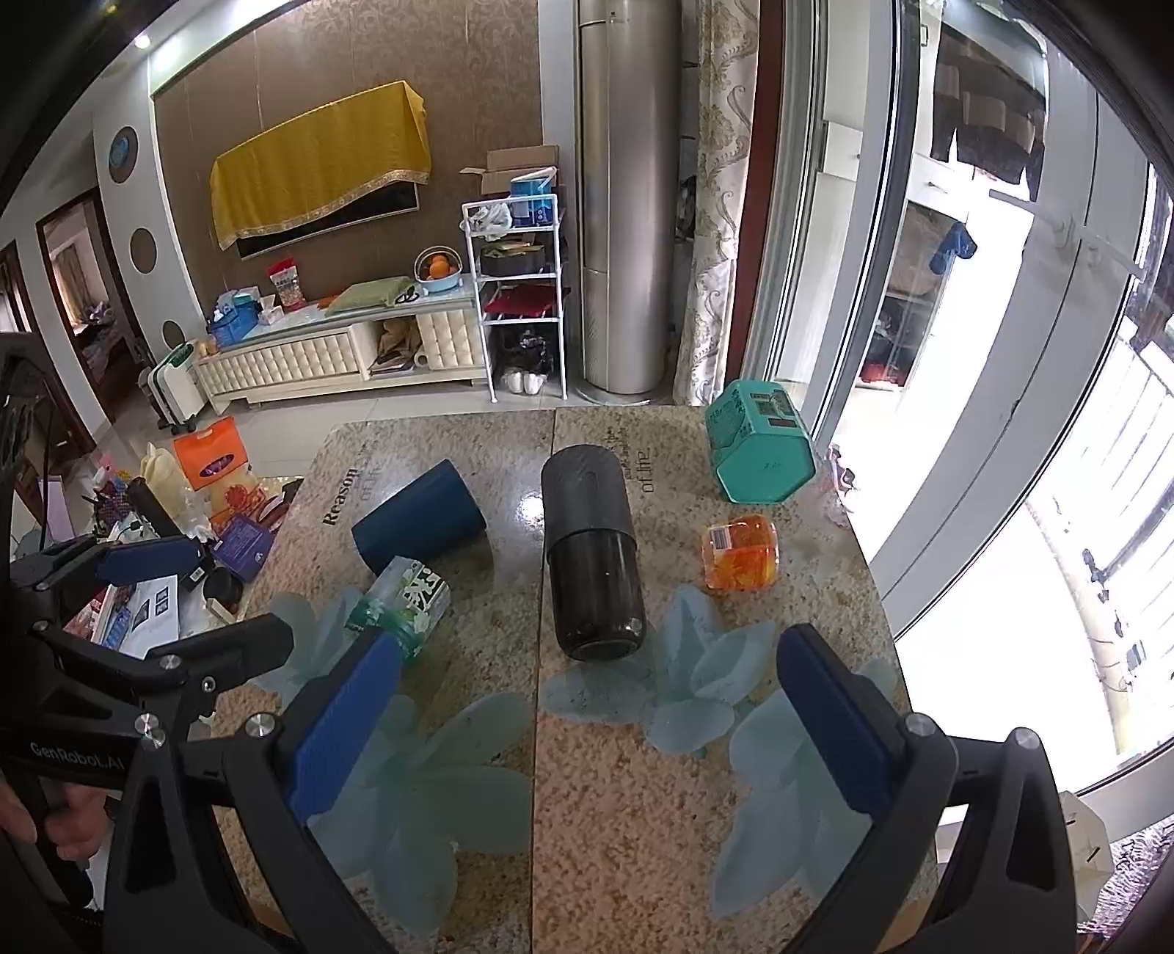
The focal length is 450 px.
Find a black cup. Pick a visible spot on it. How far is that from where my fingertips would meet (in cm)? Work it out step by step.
Where the fingertips would meet: pixel (595, 623), depth ≈ 12.9 cm
Black cup: pixel (593, 557), depth ≈ 33.5 cm
Ahead = object depth - fingertip depth = 33.5 - 12.9 = 20.6 cm
Right of the fingertips ≈ 0.0 cm
Down from the fingertips ≈ 0.7 cm
Straight-line distance = √(ahead² + right² + down²) = √(20.6² + 0.0² + 0.7²) = 20.6 cm
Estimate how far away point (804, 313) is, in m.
1.456
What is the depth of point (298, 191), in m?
1.307
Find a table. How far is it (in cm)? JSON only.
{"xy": [608, 845], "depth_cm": 24.8}
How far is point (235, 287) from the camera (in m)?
1.667
